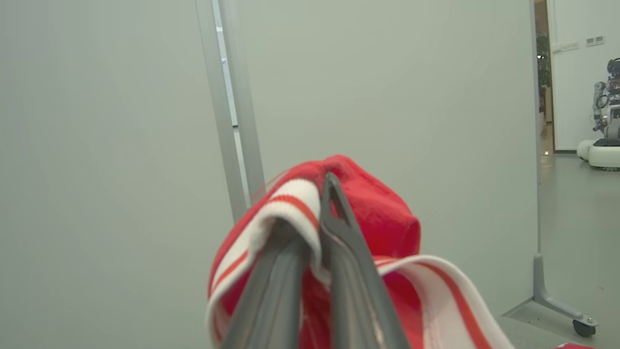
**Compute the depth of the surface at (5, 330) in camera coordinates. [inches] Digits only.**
16.8

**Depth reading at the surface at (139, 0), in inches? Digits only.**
18.9

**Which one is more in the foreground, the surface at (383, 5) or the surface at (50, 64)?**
surface at (50, 64)

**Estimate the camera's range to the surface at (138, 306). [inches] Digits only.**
20.8

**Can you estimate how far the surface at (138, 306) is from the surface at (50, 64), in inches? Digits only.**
17.1

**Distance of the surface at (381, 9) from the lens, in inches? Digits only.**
27.3

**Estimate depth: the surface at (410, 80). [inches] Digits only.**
30.2

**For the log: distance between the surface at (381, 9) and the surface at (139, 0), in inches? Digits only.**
20.5

